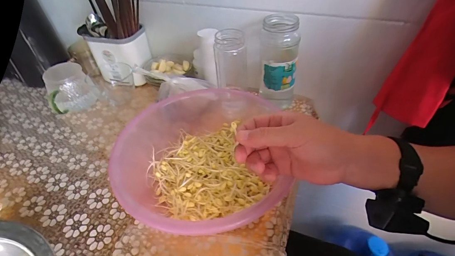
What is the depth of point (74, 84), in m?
0.564
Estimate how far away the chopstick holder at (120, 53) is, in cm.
66.1
